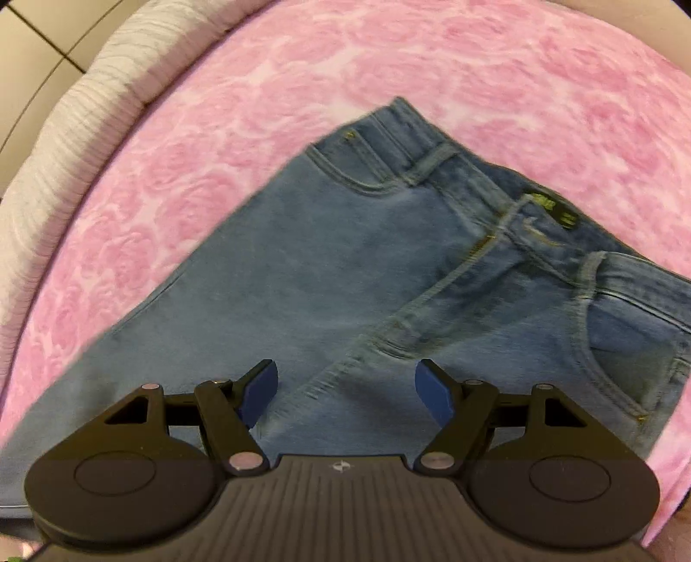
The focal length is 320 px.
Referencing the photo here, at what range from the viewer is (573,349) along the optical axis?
16.8 cm

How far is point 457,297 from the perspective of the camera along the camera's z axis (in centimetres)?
21.8

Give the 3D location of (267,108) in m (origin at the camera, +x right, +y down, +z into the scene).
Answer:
(-0.106, -0.252, 0.378)

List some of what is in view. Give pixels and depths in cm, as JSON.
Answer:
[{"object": "pink blanket", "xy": [497, 74], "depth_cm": 28.2}]

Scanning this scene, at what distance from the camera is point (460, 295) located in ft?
0.714

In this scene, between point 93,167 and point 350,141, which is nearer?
point 350,141

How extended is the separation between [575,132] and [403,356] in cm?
27.3

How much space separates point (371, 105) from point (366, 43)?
0.149m

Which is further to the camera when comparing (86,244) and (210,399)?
(86,244)

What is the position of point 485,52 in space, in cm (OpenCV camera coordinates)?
(17.6, -30.6, 29.6)

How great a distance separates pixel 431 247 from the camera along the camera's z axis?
24.0cm

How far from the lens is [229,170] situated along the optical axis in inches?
14.34

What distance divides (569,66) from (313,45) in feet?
1.214

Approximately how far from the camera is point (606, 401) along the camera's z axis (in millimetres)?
150

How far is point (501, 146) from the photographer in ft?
0.849

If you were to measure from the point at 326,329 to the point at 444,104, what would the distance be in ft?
0.875

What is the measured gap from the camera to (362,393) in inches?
7.82

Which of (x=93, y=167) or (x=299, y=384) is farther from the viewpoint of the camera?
(x=93, y=167)
